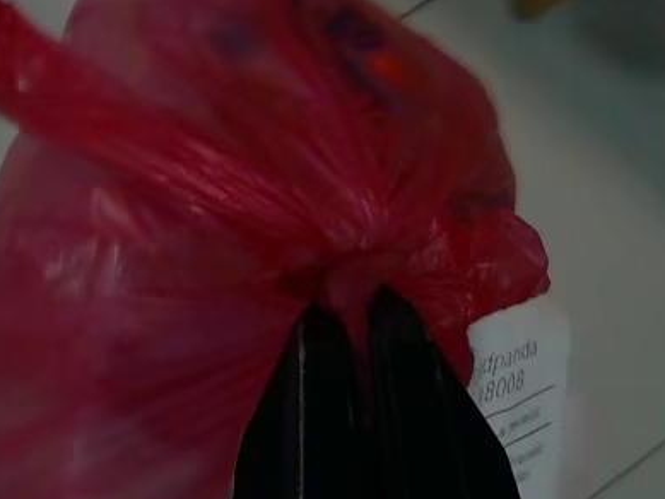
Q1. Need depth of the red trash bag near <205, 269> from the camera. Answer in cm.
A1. Roughly 11.6 cm

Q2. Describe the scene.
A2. Black gripper fingers are at the gathered knot of a translucent red plastic bag. A white printed paper slip sticks out beside the bag, and pale floor tiles are visible behind it. The image is dim and somewhat blurry.

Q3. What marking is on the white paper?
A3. Printed text and horizontal lines

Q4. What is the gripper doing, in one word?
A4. Grasping

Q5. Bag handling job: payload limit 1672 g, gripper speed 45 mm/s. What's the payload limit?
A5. 1672 g

